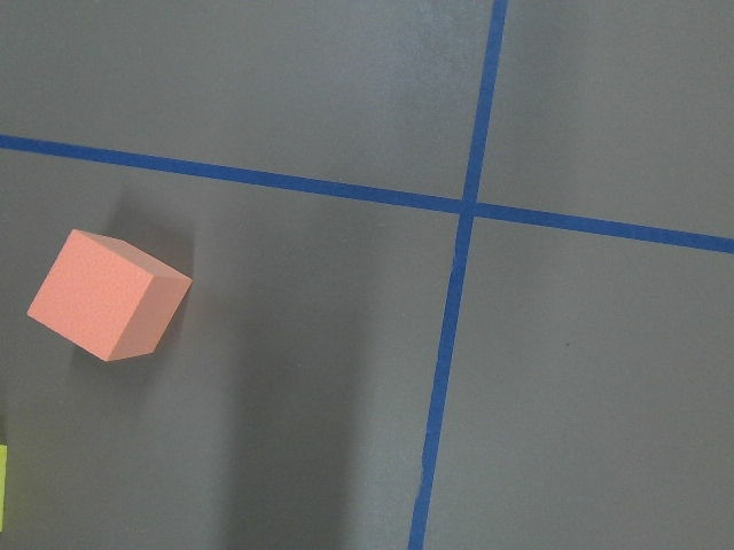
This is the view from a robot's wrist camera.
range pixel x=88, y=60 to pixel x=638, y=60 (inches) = 15.8
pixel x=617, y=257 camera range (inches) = 14.5
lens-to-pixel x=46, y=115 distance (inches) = 15.6
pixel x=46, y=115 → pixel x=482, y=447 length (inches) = 15.8
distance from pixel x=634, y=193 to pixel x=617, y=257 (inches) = 1.8
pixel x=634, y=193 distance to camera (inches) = 14.5
